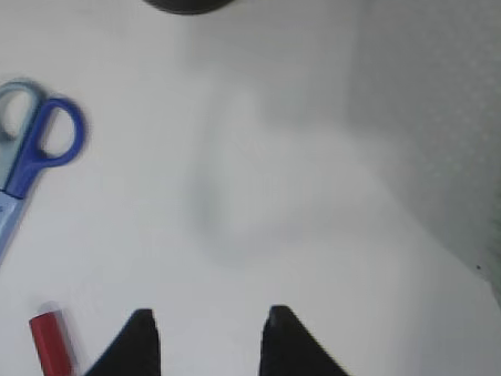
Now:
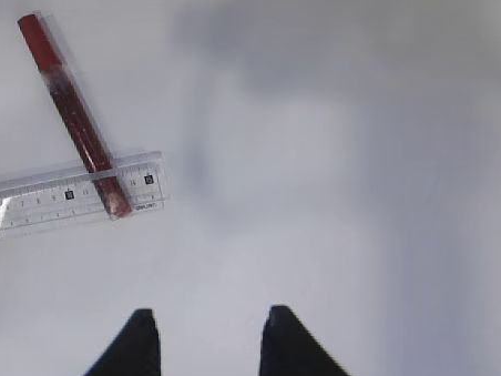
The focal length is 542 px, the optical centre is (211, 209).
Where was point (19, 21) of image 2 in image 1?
[32, 320]
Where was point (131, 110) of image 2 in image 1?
out of view
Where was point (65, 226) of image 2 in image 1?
out of view
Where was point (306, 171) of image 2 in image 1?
out of view
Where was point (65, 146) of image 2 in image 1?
out of view
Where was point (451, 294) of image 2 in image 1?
out of view
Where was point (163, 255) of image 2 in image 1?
out of view
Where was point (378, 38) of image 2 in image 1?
out of view
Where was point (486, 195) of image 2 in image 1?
out of view
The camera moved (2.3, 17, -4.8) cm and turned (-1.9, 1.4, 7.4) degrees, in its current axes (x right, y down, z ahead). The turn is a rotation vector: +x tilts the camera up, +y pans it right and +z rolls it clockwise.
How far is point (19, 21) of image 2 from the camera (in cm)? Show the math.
Match in image 1: (32, 320)
Lens distortion: small
With the camera's turn undone = (32, 320) rotated by (1.9, -1.4, -7.4) degrees = (33, 325)
Disparity in y = 325 - 21 = 304 px
Pixels from centre = 325 - 209 = 116 px
Depth = (focal length * move down - pixels from centre * move ahead) / disparity = (542 * 17 - 116 * (-4.8)) / 304 = (9214 - (-556.8)) / 304 = 9770.8 / 304 = 32.1 cm
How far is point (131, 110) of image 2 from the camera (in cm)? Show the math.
Match in image 1: out of view, so can't triangulate
Estimated depth: about 33.0 cm
